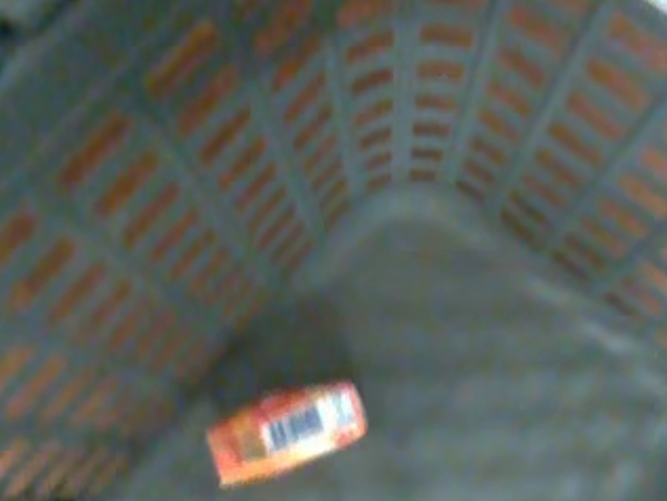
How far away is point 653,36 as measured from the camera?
209mm

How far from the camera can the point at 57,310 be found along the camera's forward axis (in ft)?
0.73

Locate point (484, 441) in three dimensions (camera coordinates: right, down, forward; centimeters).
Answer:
(8.1, 10.2, 35.6)

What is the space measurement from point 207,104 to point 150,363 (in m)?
0.14

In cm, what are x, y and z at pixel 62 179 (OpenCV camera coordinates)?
(-7.0, -1.8, 18.6)

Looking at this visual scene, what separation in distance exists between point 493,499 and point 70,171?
0.27 m

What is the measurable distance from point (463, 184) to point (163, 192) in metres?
0.19

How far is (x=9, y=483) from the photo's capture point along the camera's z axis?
27.1 centimetres

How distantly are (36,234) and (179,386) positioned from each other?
168 millimetres

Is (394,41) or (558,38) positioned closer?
(558,38)

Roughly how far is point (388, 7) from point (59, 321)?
0.16 m

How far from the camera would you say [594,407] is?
0.35 m

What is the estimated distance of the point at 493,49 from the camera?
0.879 ft

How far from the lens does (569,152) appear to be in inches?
11.18

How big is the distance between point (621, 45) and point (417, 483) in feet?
0.78

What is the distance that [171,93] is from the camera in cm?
19.7

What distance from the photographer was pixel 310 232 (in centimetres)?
36.1

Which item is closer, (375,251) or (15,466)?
(15,466)

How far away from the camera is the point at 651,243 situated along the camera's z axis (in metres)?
0.29

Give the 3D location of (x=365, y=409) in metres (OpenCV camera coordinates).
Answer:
(0.018, 0.086, 0.366)

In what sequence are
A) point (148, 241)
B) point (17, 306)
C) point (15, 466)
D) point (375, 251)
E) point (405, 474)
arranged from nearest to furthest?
point (17, 306), point (148, 241), point (15, 466), point (405, 474), point (375, 251)

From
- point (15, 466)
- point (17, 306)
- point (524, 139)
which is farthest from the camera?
point (524, 139)

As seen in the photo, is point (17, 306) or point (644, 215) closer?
point (17, 306)
